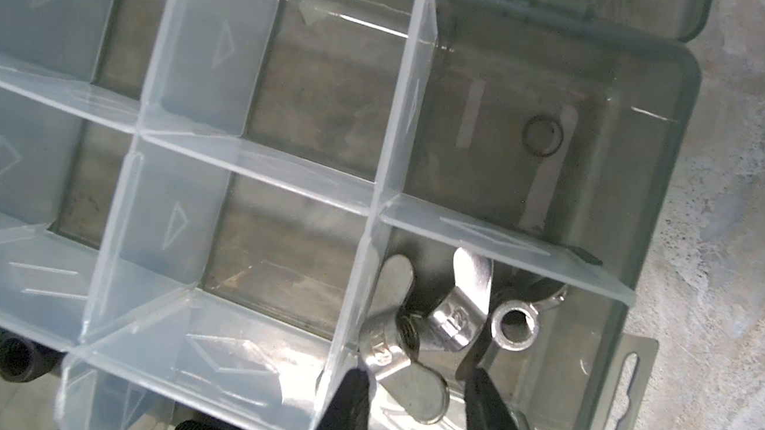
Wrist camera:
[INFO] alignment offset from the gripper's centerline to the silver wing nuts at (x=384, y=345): Left 0.9 cm, down 2.9 cm.
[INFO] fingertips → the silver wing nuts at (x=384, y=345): 4.8 cm.
